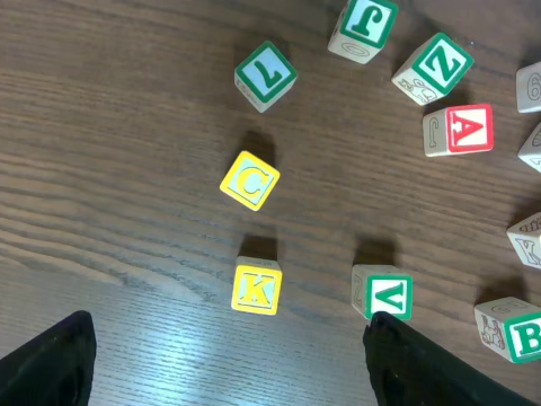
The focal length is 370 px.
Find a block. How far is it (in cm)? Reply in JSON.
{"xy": [515, 331], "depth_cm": 23.7}
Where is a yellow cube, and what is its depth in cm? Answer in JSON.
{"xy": [253, 176], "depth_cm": 23.5}
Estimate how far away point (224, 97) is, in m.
0.264
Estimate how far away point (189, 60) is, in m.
0.263
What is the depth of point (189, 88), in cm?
26.4
